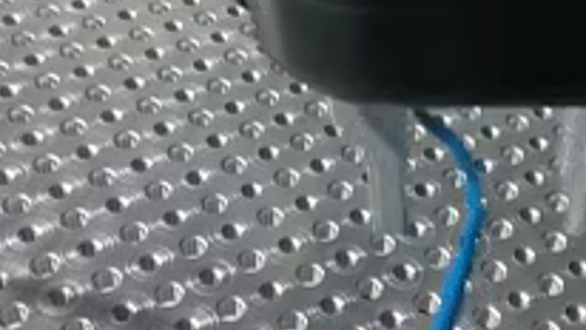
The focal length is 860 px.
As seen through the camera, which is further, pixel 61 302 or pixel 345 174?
pixel 345 174

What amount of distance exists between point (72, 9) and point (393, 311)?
0.652 feet

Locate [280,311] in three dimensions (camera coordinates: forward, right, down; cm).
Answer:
(28.0, -0.4, 4.7)

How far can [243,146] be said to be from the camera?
33.1cm

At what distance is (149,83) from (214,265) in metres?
0.095

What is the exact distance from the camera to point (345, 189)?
32.1 centimetres

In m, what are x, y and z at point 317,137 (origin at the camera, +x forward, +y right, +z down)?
(0.337, 0.009, -0.010)

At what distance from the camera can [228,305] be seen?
11.11 inches

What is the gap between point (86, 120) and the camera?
33.8 cm

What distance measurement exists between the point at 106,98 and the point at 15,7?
0.069 meters

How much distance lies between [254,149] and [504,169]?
0.096 meters

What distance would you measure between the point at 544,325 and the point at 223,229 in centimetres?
11.4

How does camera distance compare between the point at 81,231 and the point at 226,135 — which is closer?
the point at 81,231

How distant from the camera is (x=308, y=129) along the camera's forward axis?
340 millimetres

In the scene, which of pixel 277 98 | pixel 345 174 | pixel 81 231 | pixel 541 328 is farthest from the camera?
pixel 277 98

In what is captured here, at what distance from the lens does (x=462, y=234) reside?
0.994ft

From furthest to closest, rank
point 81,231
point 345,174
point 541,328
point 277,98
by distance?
point 277,98 → point 345,174 → point 81,231 → point 541,328

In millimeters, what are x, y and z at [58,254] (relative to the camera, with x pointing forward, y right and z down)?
(293, -74, 29)

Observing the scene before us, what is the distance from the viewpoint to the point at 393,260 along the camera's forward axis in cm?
29.5

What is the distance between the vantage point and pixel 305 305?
281mm

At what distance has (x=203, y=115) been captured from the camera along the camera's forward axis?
0.345 m

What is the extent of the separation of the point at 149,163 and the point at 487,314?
0.133 m

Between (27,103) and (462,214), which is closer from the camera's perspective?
(462,214)
